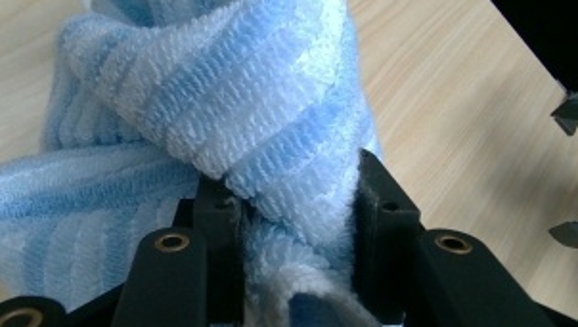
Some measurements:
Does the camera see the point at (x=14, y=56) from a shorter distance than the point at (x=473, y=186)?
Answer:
yes
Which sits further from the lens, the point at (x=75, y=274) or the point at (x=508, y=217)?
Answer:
the point at (x=508, y=217)
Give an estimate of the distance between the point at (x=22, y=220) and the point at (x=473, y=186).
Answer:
around 28.1 centimetres
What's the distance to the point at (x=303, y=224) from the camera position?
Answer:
around 8.5 centimetres
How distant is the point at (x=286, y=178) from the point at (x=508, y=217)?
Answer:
around 27.7 centimetres
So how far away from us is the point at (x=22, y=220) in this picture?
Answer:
around 10.1 centimetres
